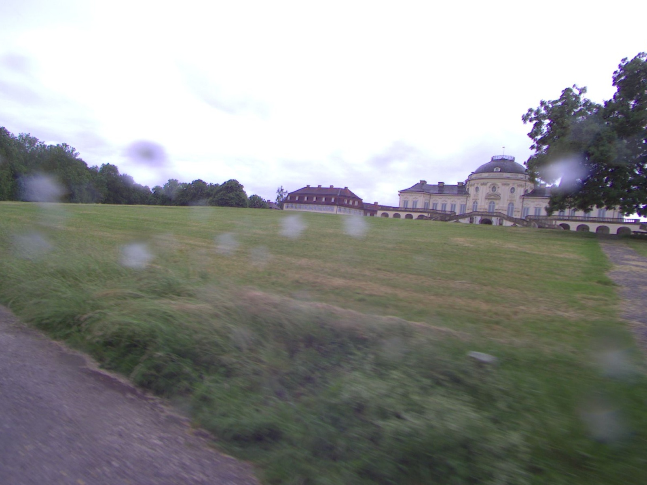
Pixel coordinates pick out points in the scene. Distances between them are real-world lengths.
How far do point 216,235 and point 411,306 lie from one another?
13.0 m

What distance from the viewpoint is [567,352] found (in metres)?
4.60

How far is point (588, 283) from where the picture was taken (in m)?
11.2

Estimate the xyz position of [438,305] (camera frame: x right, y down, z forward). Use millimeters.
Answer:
(2121, 1118, 7382)

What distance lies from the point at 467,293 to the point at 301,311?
521 cm

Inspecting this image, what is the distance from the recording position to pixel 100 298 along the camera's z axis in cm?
582

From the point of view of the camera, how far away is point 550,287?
1024 cm

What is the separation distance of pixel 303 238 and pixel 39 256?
12.2m

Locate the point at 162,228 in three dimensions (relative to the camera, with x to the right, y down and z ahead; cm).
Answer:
(-826, -69, 2034)

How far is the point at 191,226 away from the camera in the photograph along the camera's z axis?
22.9 m

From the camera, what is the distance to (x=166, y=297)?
571 centimetres

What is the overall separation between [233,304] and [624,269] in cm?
1494

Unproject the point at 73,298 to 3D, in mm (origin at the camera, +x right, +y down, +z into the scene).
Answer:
(-3962, 858, 6222)

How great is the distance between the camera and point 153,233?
59.3ft

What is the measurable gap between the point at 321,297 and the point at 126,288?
3301 millimetres

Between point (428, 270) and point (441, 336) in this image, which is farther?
point (428, 270)

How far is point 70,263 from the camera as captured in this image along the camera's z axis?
6895 mm

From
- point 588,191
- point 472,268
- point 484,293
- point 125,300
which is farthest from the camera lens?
point 588,191

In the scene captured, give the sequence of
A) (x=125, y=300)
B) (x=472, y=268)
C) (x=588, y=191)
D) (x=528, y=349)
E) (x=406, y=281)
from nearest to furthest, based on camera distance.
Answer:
(x=528, y=349), (x=125, y=300), (x=406, y=281), (x=472, y=268), (x=588, y=191)

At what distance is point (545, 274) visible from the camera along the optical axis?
12.5 m

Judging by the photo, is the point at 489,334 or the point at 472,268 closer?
the point at 489,334

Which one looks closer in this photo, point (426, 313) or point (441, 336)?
point (441, 336)

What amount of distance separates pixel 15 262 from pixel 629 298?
43.8 feet
